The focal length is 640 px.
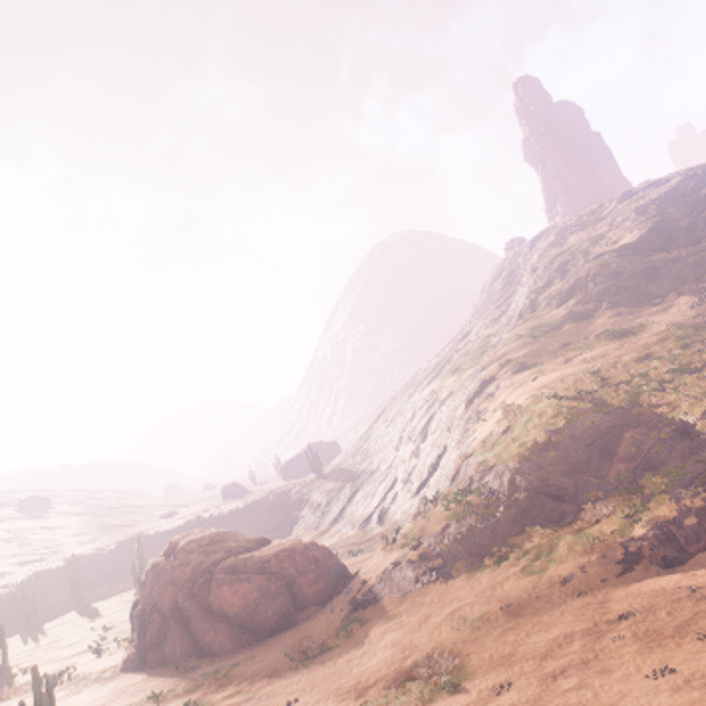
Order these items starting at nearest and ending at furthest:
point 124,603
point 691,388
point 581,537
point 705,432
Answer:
point 581,537 < point 705,432 < point 691,388 < point 124,603

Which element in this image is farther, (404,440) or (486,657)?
(404,440)

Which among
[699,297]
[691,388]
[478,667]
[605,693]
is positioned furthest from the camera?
[699,297]

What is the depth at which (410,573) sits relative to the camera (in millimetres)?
27561

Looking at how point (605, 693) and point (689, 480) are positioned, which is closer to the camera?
point (605, 693)

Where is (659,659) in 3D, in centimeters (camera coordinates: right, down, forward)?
(728, 713, 1692)

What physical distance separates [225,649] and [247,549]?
450 cm

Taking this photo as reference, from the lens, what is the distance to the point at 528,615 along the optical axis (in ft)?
70.8

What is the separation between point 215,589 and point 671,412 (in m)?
22.1

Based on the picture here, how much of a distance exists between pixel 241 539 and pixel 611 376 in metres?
21.3

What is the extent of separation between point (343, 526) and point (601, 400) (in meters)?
30.3

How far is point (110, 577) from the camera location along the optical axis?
70.2 meters

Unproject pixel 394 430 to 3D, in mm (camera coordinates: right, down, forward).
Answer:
(4014, 7222, 65668)

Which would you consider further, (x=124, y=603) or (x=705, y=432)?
(x=124, y=603)

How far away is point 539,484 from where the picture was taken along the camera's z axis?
28.6m

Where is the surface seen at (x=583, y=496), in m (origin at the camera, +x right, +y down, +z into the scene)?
(9.26, 5.53, 27.39)

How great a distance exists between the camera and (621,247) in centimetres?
5991

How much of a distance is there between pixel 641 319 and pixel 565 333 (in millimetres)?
5282

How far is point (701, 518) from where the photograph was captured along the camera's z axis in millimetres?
24105

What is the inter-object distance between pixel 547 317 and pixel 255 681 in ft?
130

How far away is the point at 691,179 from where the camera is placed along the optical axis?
65.8 meters

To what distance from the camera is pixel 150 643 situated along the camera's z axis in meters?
31.5

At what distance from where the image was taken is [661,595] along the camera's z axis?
20.6 meters
